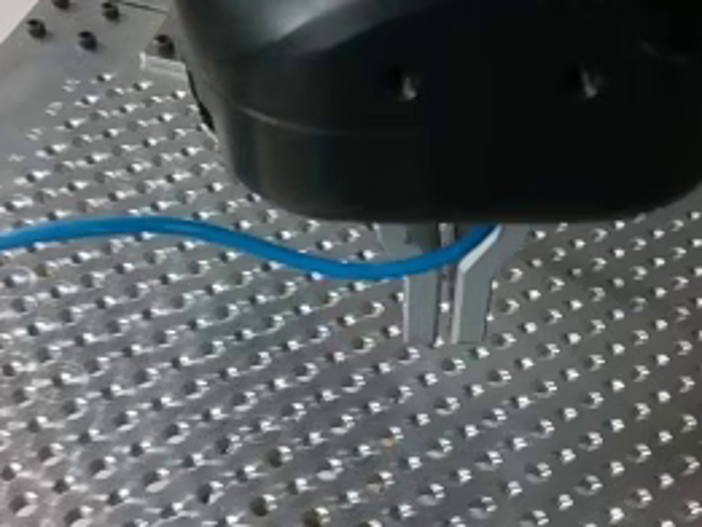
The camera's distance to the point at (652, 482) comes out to 32.4 centimeters.
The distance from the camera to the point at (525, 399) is 34.3 centimeters.
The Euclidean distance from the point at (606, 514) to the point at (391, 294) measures 13.0 centimeters.
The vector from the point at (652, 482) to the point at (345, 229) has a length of 17.7 centimeters.
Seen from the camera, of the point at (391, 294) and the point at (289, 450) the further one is the point at (391, 294).
